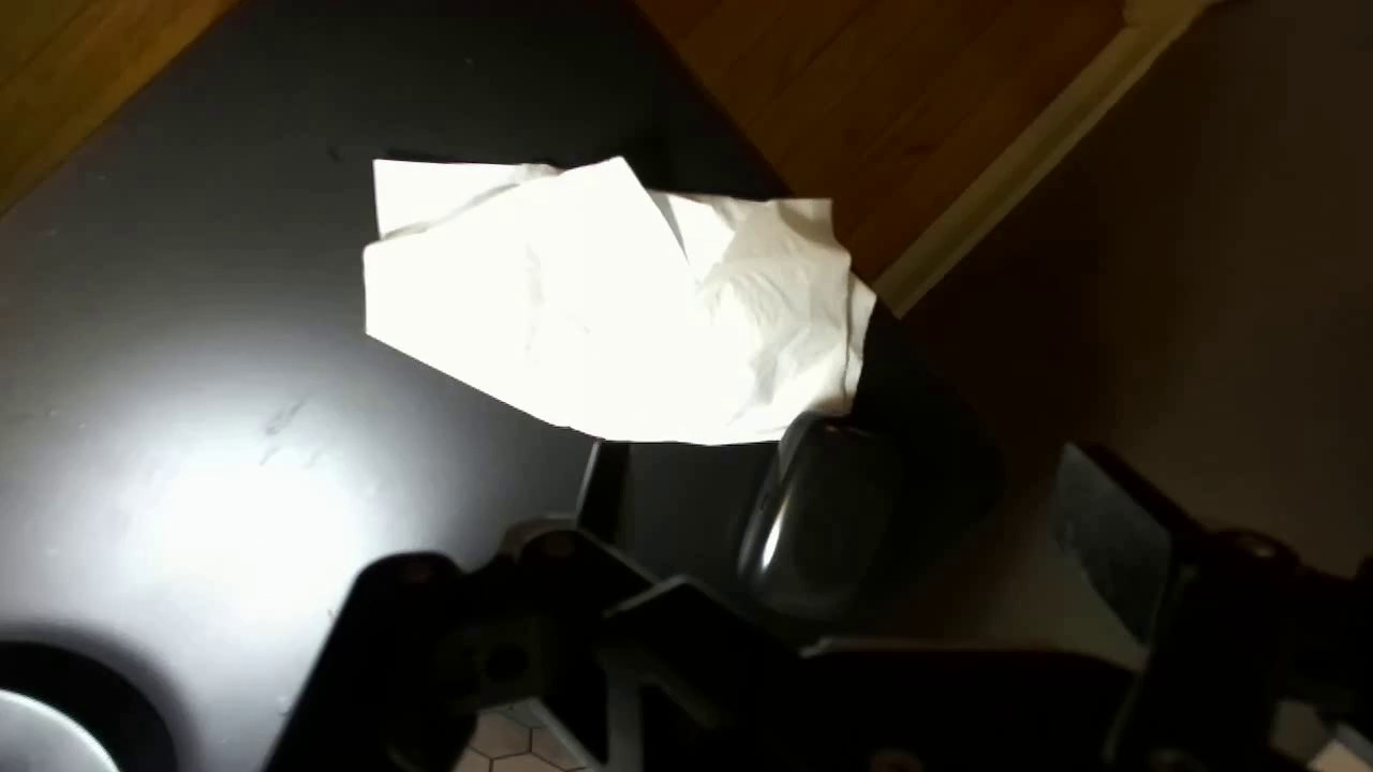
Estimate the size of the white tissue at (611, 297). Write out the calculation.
Physical size ≈ 20.6 cm
Opposite edges: (366, 248), (862, 349)
Apparent size = √((862 - 366)² + (349 - 248)²) = 506 px
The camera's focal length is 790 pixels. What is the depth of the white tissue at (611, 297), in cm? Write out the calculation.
Distance from the camera = focal length · physical size / apparent size = 790 · 20.6 / 506 = 32.2 cm
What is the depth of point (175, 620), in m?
0.315
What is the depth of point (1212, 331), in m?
0.602
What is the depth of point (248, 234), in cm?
29.8
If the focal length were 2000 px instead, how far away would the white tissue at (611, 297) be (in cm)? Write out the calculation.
Distance from the camera = focal length · physical size / apparent size = 2000 · 20.6 / 506 = 81.4 cm
